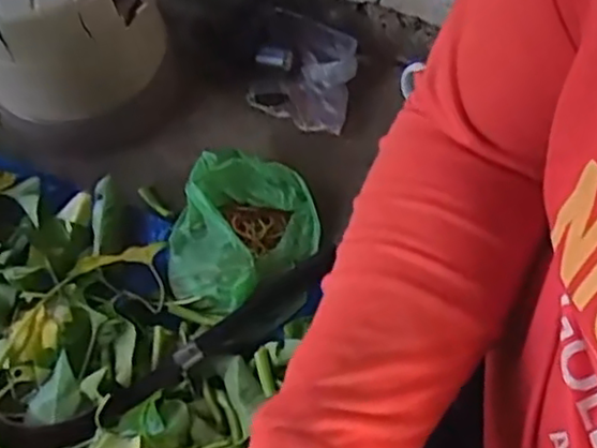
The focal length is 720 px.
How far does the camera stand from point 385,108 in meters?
0.997

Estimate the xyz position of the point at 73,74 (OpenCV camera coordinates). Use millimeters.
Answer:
(-255, -169, 825)

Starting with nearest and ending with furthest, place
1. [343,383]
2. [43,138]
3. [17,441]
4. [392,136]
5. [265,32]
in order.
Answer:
[343,383]
[392,136]
[17,441]
[43,138]
[265,32]

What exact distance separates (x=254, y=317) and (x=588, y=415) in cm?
54.5

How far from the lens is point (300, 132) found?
95.6cm

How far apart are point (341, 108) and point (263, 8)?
188mm

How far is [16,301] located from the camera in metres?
0.804

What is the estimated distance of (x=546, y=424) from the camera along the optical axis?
0.326 m

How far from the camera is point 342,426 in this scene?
0.284 meters

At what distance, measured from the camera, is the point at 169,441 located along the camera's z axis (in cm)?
72.0

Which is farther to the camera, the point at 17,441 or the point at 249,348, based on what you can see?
the point at 249,348

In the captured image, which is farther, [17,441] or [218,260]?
[218,260]

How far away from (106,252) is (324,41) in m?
0.419

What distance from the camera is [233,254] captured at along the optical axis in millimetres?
802

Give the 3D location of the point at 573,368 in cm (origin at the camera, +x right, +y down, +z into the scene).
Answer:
(11.8, 6.2, 30.4)

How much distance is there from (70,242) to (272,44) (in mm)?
382

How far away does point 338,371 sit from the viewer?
0.297m

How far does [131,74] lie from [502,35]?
660 mm

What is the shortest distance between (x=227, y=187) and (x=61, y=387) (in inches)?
11.51

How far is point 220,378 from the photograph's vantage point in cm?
79.1

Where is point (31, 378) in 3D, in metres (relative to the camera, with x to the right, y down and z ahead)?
(-0.278, 0.162, 0.765)

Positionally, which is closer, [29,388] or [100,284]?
[29,388]

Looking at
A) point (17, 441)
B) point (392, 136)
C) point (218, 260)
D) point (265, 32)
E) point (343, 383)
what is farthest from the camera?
point (265, 32)
